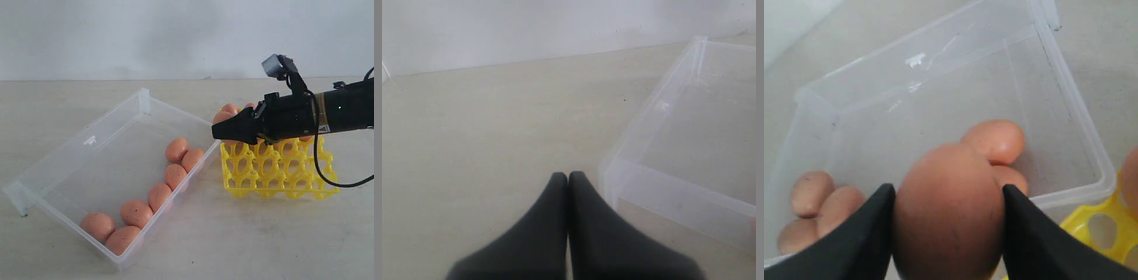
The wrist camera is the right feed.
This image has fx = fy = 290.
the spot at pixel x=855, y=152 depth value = 15.0 inches.
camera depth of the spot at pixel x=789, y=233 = 11.0 inches.
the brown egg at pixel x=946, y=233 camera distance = 3.6 inches.
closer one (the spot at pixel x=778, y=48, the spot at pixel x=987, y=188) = The spot at pixel x=987, y=188.
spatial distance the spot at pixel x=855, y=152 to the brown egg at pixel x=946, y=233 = 12.4 inches.
